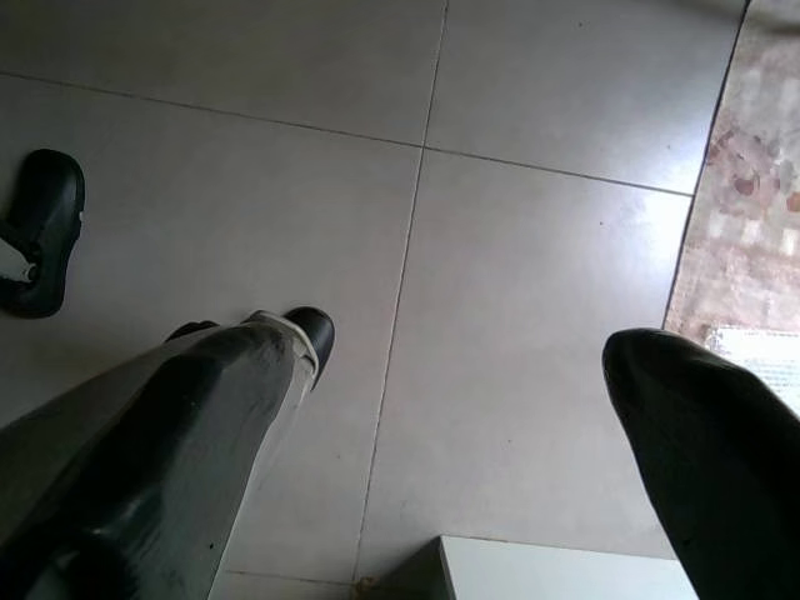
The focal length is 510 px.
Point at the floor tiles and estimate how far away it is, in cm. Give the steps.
Position in the image: (500, 250)
Edge pixels: (516, 539), (568, 178)
Apparent size = √((568 − 516)² + (539 − 178)²) = 365 px
Real size ≈ 49.9 cm
Distance = focal length × real size / apparent size = 510 × 49.9 / 365 = 69.7 cm
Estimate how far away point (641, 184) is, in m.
0.651
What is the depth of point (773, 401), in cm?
6.6
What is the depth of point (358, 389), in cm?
66.9
